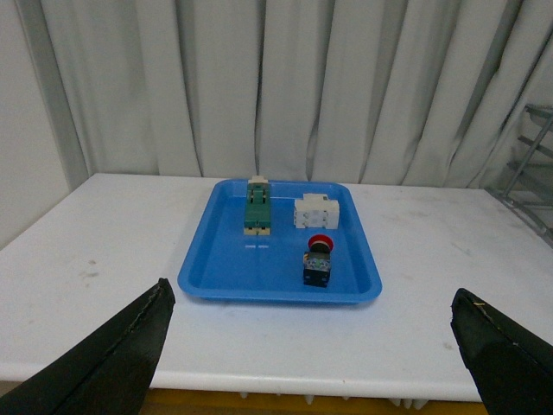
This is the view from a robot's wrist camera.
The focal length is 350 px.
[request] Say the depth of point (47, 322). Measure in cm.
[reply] 41.8 centimetres.
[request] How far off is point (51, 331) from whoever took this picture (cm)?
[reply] Its depth is about 40.7 centimetres.
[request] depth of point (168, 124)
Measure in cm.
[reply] 69.3 centimetres or so.
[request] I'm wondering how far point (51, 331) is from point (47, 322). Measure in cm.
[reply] That's roughly 1.8 centimetres.
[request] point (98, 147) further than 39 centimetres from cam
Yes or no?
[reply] yes
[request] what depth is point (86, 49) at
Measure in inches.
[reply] I'd estimate 24.6 inches.
